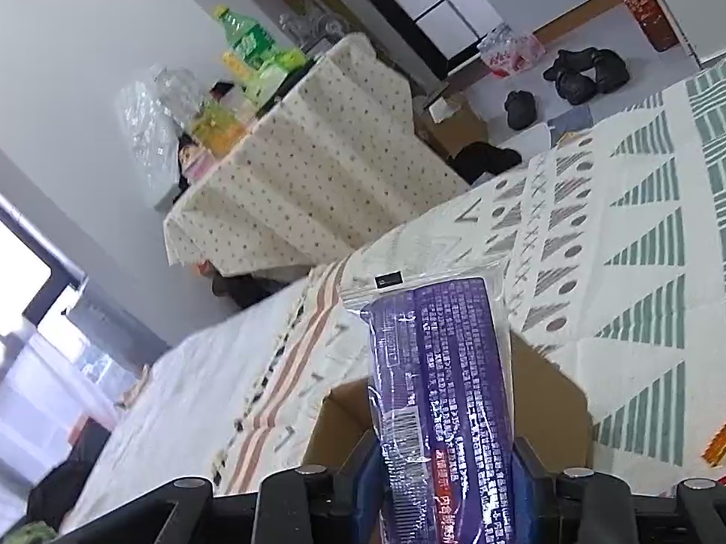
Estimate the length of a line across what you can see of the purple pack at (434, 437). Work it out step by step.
Real size: about 3.0 cm
Edges: (381, 444), (512, 429)
Size in the image = sqrt((512 - 381)^2 + (444 - 429)^2) = 132 px
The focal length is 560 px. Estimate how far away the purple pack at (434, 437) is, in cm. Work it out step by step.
Depth = focal length * real size / size in the image = 560 * 3.0 / 132 = 12.7 cm
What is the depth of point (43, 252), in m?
2.447
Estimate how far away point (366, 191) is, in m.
1.012
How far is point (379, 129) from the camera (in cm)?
98.6
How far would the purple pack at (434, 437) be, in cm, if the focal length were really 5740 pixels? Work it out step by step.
Depth = focal length * real size / size in the image = 5740 * 3.0 / 132 = 130.5 cm
